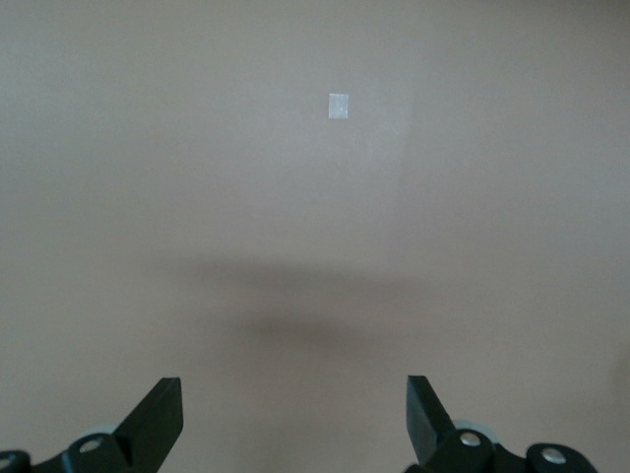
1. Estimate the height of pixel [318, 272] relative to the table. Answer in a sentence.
It's 0.0 centimetres up.
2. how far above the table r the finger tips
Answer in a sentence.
The tips are 34.2 centimetres up.
